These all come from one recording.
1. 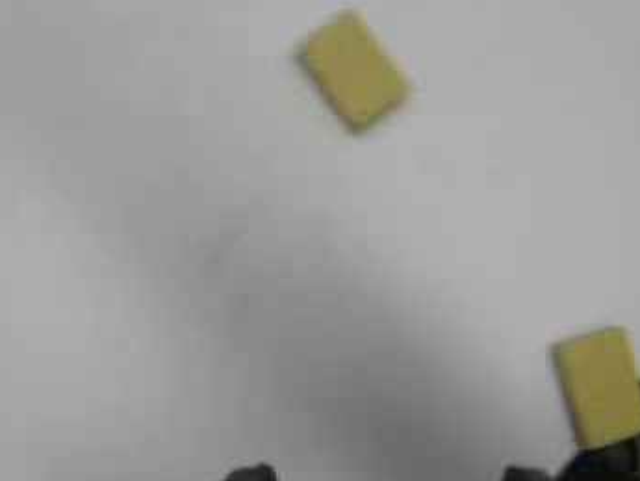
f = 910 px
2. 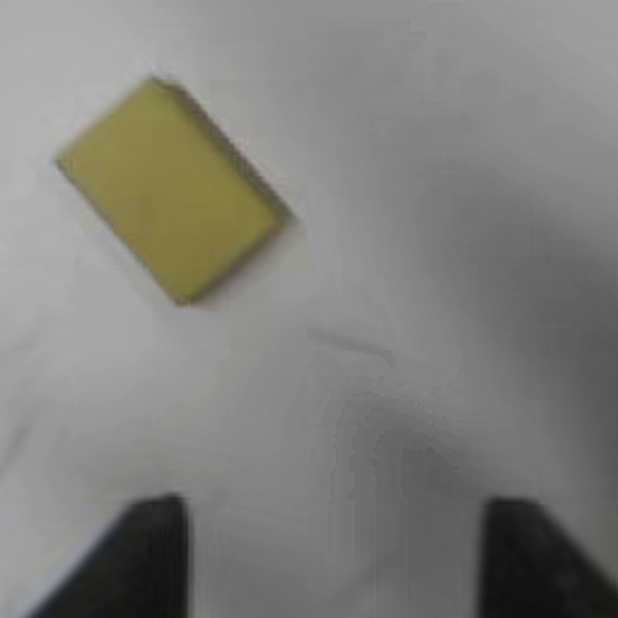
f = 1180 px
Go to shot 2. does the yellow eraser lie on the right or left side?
left
